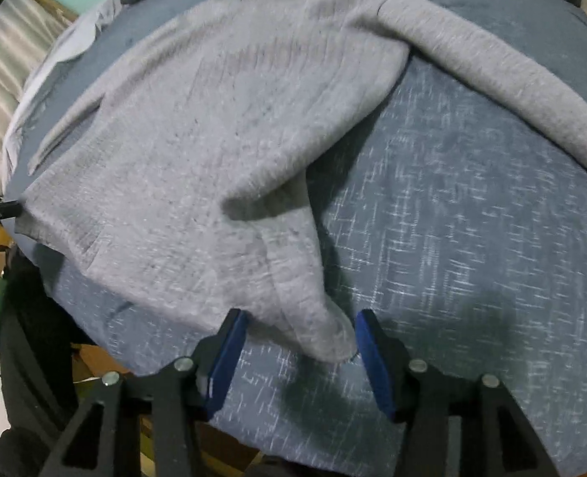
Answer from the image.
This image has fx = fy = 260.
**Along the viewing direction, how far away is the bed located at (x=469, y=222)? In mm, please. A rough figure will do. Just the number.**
138

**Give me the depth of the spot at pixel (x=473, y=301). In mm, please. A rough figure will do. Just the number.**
120

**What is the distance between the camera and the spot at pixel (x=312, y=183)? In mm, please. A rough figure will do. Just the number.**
177

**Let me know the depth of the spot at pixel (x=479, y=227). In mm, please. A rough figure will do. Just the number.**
135

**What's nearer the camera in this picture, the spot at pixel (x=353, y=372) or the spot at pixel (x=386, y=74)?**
spot at pixel (x=353, y=372)

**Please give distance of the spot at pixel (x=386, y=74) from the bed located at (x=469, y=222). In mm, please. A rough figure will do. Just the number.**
158

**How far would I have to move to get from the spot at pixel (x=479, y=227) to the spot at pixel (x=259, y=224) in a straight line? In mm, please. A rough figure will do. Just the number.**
141

